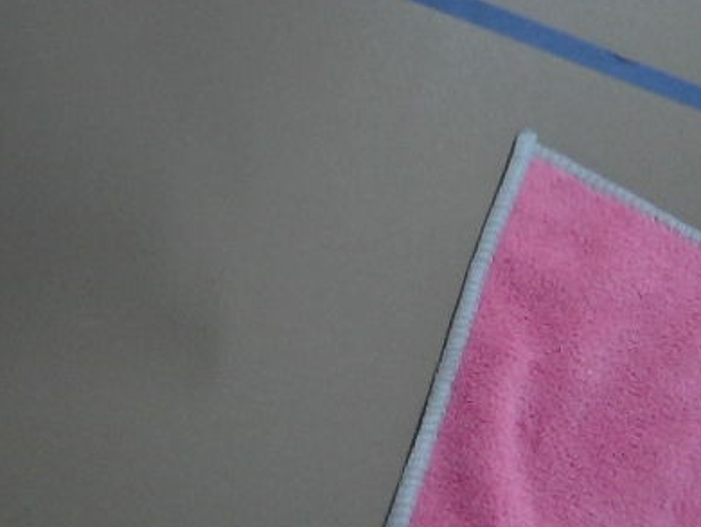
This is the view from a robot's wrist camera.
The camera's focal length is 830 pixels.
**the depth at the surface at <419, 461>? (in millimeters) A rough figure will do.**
270 millimetres

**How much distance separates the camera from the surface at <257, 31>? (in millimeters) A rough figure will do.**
264 millimetres

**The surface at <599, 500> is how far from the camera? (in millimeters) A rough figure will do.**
288 millimetres

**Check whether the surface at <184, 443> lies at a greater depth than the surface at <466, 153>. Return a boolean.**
false

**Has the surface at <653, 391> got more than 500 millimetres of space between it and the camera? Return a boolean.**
false

